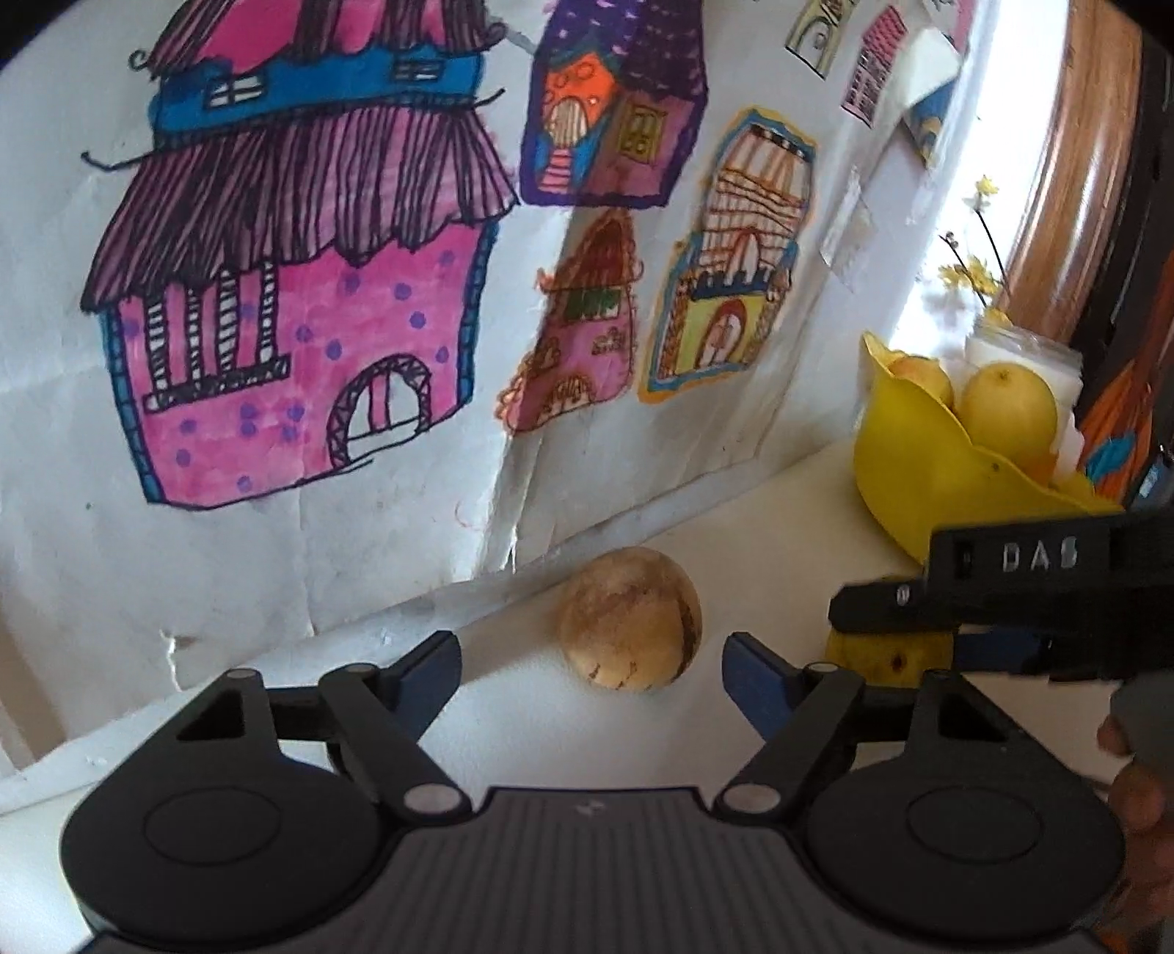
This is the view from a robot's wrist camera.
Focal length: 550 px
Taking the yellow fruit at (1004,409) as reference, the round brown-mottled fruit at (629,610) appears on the left side in the photo.
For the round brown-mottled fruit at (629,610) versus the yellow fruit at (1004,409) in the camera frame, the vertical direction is down.
